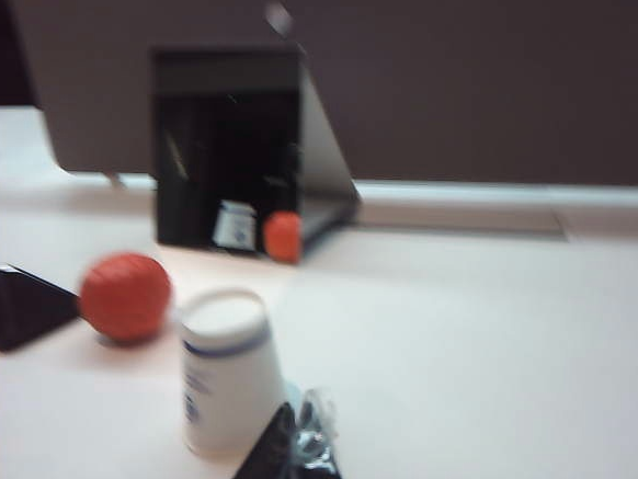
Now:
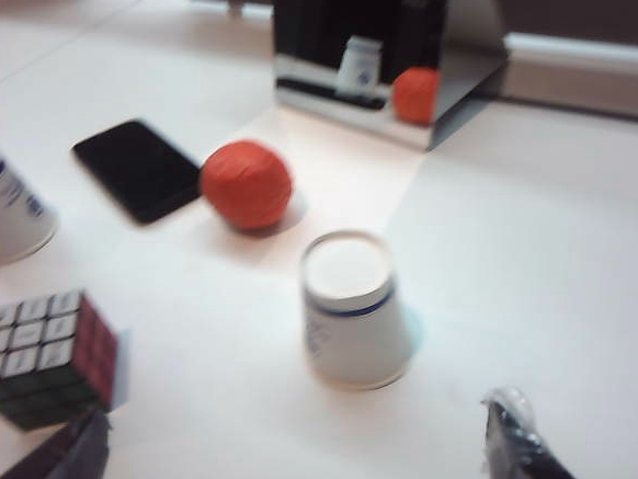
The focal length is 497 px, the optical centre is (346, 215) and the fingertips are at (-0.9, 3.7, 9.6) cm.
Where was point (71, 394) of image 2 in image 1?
out of view
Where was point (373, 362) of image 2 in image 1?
[252, 417]
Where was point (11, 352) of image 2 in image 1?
out of view
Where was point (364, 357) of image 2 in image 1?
[243, 412]
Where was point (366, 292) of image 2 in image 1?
[242, 327]
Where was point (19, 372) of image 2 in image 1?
out of view
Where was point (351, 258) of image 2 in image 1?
[229, 308]
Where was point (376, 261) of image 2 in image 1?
[252, 307]
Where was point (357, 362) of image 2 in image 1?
[237, 418]
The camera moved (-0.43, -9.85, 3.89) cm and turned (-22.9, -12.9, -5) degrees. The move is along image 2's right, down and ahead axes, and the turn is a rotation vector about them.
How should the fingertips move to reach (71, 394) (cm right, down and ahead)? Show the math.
In image 1: out of view, so can't triangulate
Depth by eye ≈ 30.0 cm
Right of the camera ≈ -16.4 cm
Down from the camera ≈ 10.7 cm
Offset = (right, down, depth) − fingertips = (-16.4, 10.7, 30.0) − (-0.9, 3.7, 9.6) = (-15.5, 7.0, 20.4) cm
Between the fingers? no
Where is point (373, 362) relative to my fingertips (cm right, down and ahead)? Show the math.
In image 1: (252, 417)
Lens distortion: small
With the camera's turn undone = (252, 417) rotated by (22.9, 12.9, 5) degrees = (362, 203)
Disparity in y = 203 − 362 = -159 px
Pixels from centre = 203 − 215 = -12 px
Depth = (focal length × move down − pixels from centre × move ahead) ÷ disparity = (497 × (-9.85) − (-12) × 3.89) ÷ (-159) = (-4895.45 − (-46.68)) ÷ (-159) = -4848.77 ÷ (-159) = 30.5 cm
Right of the camera = (x − centre x) × depth ÷ focal length = (373 − 346) × 30.5 ÷ 497 = 1.7 cm
Down from the camera = (y − centre y) × depth ÷ focal length = (362 − 215) × 30.5 ÷ 497 = 9.0 cm
Offset = (right, down, depth) − fingertips = (1.7, 9.0, 30.5) − (-0.9, 3.7, 9.6) = (2.6, 5.3, 20.9) cm
Between the fingers? no
